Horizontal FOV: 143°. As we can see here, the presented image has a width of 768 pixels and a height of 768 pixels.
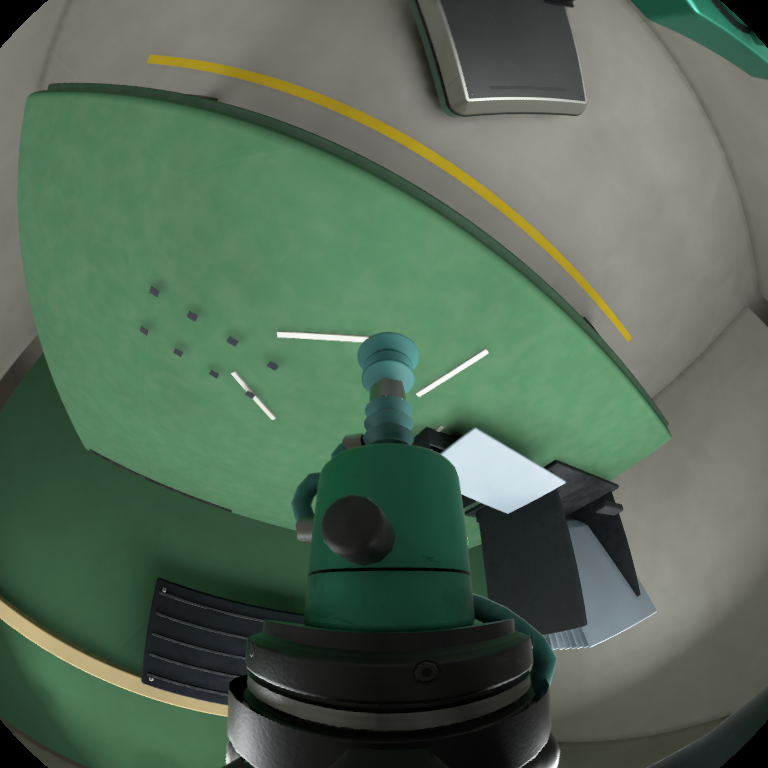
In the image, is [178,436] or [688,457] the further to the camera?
[688,457]

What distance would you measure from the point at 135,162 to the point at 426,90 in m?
0.952

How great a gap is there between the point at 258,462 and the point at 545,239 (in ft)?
4.525

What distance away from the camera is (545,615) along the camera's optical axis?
61.2 cm

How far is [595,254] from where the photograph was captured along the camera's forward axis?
110.2 centimetres

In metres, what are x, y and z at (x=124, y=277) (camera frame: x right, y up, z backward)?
(-0.489, 0.201, -0.409)

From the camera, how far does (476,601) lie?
0.057m

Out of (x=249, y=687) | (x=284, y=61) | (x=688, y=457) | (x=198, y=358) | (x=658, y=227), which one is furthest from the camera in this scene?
(x=688, y=457)

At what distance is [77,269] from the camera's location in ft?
1.230

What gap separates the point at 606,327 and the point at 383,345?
180.2 cm

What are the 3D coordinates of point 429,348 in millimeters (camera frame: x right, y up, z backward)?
(81, 63, -543)

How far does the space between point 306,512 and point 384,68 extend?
4.057 ft

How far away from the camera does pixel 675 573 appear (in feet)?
3.615

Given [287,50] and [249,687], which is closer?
[249,687]

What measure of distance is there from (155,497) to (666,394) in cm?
353.5

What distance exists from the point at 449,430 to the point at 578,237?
3.560 ft

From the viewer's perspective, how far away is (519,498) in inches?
30.32

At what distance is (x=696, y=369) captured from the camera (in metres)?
1.477

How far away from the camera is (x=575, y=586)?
58.7 cm

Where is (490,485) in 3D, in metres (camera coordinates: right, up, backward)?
(0.279, -0.266, -0.744)

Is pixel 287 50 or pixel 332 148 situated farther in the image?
pixel 287 50

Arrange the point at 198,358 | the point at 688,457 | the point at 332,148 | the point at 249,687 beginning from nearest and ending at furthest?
the point at 249,687, the point at 332,148, the point at 198,358, the point at 688,457

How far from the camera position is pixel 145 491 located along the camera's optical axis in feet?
4.147
